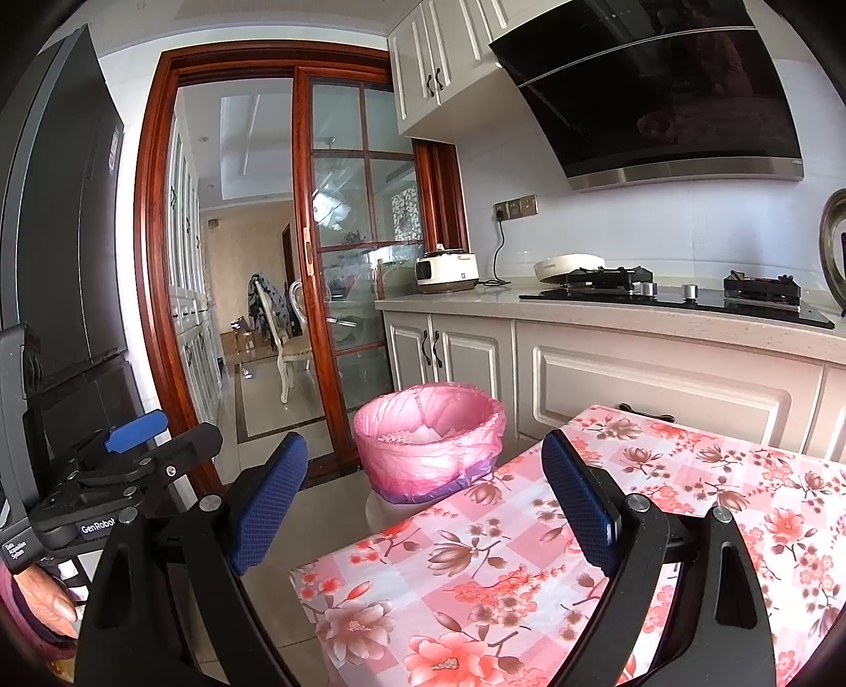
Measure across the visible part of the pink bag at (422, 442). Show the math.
Actual size ≈ 23.0 cm
Edges: (361, 462), (505, 417)
Apparent size = √((505 − 361)² + (462 − 417)²) = 151 px
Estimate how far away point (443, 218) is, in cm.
170.3
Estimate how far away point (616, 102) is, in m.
0.648
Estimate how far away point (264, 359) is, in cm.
433.9
